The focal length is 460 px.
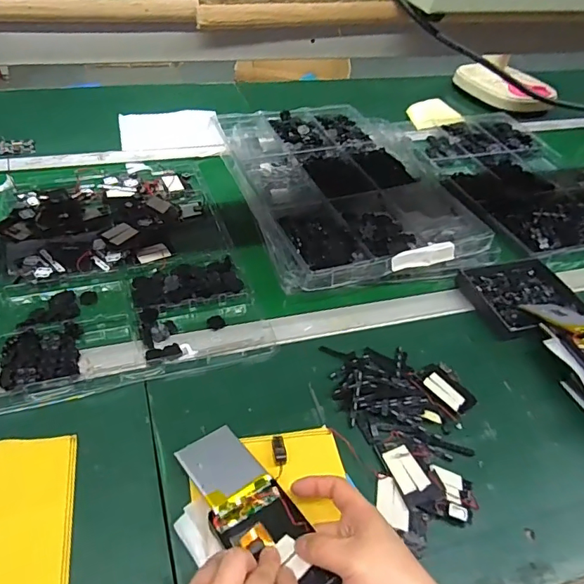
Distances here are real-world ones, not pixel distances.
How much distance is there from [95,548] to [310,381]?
27.4cm

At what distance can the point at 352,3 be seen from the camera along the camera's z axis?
1.129 feet

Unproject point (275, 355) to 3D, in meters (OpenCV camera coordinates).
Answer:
(-0.025, 0.075, 0.571)

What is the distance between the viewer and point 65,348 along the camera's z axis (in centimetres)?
50.3

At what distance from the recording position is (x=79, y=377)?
492 millimetres

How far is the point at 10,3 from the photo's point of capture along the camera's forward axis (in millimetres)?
258

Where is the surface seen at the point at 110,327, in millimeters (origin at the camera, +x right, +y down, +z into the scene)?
(-227, 42, 546)

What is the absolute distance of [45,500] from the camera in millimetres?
409

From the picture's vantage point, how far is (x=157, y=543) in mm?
412

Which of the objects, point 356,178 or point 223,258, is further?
point 356,178

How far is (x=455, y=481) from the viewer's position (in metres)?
0.501

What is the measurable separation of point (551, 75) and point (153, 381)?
1324 millimetres

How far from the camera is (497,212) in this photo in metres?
0.838

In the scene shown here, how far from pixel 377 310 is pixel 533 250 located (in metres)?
0.317

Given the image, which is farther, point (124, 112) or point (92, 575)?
point (124, 112)

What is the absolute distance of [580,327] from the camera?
2.046ft

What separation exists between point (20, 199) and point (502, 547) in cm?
73.8

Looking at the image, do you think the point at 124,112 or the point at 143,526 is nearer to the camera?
the point at 143,526

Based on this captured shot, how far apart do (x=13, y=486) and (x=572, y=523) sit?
21.04 inches

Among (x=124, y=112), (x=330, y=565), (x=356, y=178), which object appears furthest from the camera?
(x=124, y=112)

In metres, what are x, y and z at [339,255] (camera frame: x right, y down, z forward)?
(0.058, -0.052, 0.636)

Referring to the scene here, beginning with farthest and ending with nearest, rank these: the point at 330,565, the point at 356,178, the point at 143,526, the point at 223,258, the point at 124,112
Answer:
the point at 124,112
the point at 356,178
the point at 223,258
the point at 143,526
the point at 330,565

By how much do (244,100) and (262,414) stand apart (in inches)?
32.11
